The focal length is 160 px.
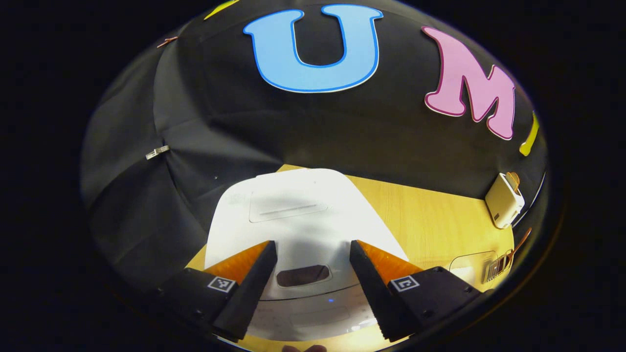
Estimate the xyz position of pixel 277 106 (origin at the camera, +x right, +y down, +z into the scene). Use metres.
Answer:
(-0.101, -0.231, 0.388)

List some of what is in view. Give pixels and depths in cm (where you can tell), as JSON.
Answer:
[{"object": "rice cooker", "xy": [298, 225]}, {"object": "yellow wooden tabletop", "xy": [430, 220], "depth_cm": 38.3}]

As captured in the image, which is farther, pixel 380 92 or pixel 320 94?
pixel 320 94

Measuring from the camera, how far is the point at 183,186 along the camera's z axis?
1.794 feet

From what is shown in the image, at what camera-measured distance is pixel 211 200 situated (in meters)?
0.67

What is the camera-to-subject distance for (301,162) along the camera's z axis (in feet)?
1.85

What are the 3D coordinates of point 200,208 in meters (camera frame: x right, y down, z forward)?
(-0.579, 0.169, 0.642)

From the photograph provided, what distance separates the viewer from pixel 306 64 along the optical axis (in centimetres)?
26.5

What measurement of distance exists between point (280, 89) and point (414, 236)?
58.1 centimetres

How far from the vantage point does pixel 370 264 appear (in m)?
0.10

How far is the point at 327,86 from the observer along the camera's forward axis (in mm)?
301

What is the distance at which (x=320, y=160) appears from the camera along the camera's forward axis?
1.737ft

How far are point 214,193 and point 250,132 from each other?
419 millimetres

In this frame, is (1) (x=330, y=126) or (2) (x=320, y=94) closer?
(2) (x=320, y=94)

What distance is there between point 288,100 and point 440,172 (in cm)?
53.2

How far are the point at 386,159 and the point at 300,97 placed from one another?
31.7cm

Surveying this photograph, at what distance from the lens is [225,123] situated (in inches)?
18.94

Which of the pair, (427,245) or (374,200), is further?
(374,200)
